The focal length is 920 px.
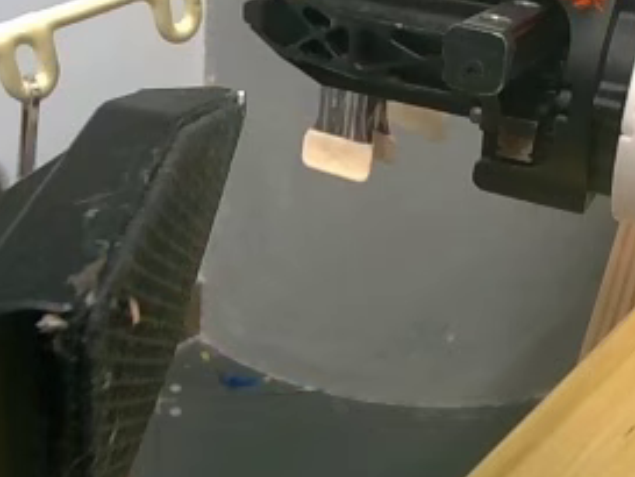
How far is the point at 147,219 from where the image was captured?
2.99 inches

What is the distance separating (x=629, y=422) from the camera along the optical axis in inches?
16.33

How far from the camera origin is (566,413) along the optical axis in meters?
0.42

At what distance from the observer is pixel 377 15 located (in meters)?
0.20

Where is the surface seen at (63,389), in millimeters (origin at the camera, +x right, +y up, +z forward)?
(-18, -11, 71)

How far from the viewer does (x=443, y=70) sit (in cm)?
18.5

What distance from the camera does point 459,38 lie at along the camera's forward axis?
178 millimetres

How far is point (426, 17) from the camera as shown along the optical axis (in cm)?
19.6

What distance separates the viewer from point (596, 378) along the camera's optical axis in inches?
17.39

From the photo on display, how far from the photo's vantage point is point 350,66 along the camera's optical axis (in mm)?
210

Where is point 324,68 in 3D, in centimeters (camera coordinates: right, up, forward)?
(0.2, 3.9, 21.3)
